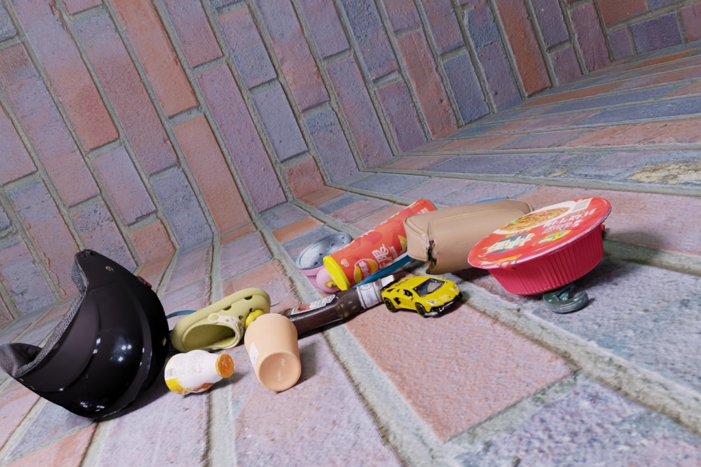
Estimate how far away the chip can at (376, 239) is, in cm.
110.5
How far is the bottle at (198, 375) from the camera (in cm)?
94.8
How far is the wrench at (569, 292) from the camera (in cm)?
83.9
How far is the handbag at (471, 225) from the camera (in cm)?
97.7
